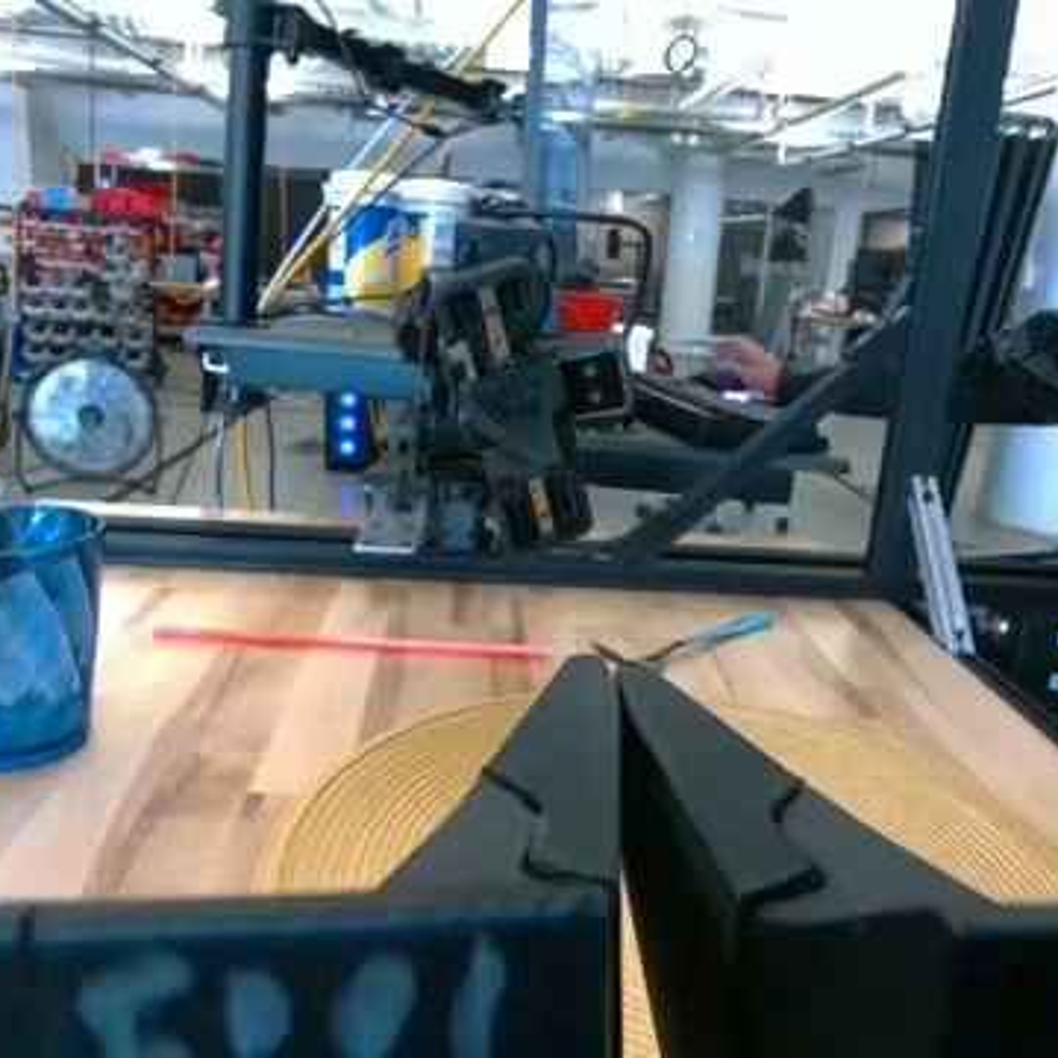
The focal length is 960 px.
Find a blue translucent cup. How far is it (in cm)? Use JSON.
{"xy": [4, 562], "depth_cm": 37.3}
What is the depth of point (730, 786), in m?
0.075
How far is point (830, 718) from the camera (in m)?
0.471
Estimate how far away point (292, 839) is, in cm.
36.0
